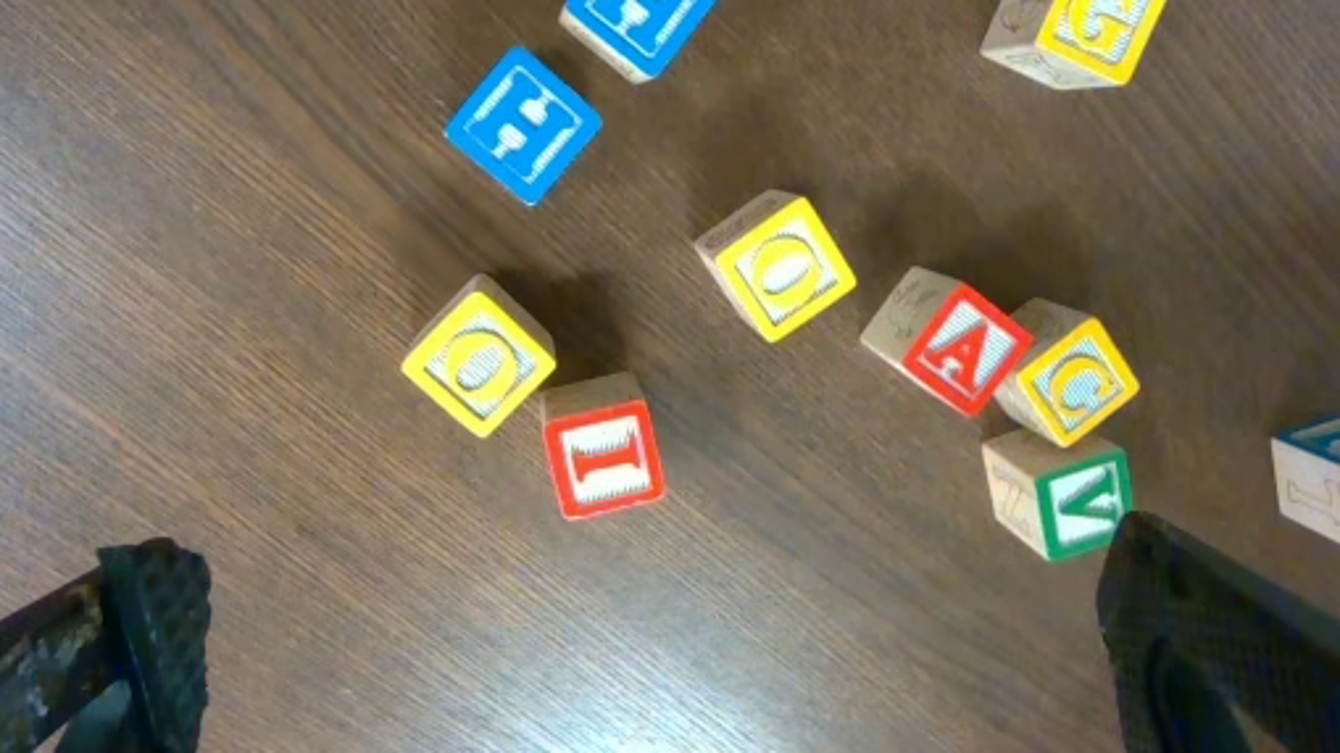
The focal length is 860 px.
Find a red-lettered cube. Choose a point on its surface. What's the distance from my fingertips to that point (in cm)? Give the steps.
Where the fingertips would meet: pixel (619, 583), depth ≈ 9.5 cm
Red-lettered cube: pixel (601, 433), depth ≈ 23.6 cm
Ahead = object depth - fingertip depth = 23.6 - 9.5 = 14.1 cm
Right of the fingertips ≈ -0.6 cm
Down from the fingertips ≈ 0.8 cm
Straight-line distance = √(ahead² + right² + down²) = √(14.1² + (-0.6)² + 0.8²) = 14.1 cm
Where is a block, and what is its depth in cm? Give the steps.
Position in the image: (483, 356)
Edge pixels: (438, 314), (522, 398)
Size in pixels = √((522 - 438)² + (398 - 314)²) = 119 px
True size ≈ 3.2 cm
Distance from the camera = focal length × true size / size in pixels = 860 × 3.2 / 119 = 23.1 cm
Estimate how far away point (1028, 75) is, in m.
0.265
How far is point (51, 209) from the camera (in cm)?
23.9
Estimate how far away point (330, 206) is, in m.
0.247
